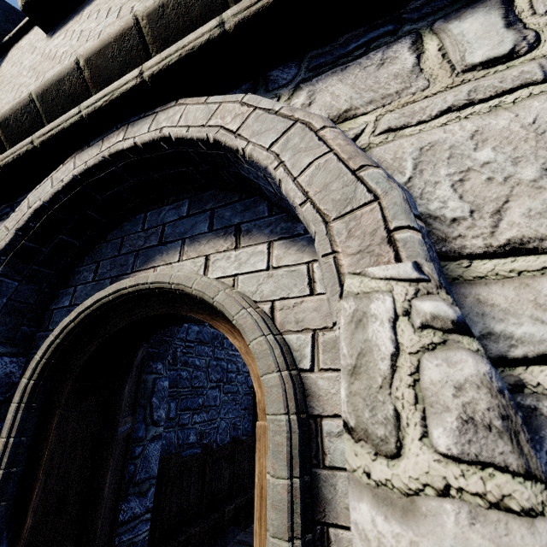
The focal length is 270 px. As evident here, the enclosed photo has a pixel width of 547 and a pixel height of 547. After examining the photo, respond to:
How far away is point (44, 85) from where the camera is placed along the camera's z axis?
2.14 meters

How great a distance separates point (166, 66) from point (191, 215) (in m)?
0.91

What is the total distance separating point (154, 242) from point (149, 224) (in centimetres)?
22

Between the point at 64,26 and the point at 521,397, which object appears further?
the point at 64,26

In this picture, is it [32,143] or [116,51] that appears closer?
[116,51]

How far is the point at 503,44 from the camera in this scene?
1.05 metres

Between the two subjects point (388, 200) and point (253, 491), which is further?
point (253, 491)

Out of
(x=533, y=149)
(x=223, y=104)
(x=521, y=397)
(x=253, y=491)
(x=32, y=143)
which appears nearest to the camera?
(x=521, y=397)

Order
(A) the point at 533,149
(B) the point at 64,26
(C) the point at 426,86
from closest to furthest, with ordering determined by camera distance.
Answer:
1. (A) the point at 533,149
2. (C) the point at 426,86
3. (B) the point at 64,26

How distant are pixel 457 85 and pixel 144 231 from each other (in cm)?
218

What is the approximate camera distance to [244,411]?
6.80 meters

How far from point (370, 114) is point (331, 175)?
0.46 m

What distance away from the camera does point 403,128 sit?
110 cm

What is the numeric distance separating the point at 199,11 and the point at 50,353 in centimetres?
252

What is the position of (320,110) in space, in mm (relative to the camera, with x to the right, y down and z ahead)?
(233, -798, 1341)

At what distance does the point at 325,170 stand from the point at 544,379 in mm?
868

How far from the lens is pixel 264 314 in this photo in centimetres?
146

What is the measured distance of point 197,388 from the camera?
5449 millimetres

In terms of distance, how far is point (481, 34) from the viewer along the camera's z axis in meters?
1.10

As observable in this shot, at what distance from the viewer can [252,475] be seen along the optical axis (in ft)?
21.6

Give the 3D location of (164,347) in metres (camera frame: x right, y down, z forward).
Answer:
(-1.46, 0.99, 3.67)

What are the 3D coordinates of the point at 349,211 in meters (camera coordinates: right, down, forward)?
(0.25, -0.20, 0.90)

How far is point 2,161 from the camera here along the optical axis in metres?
2.34
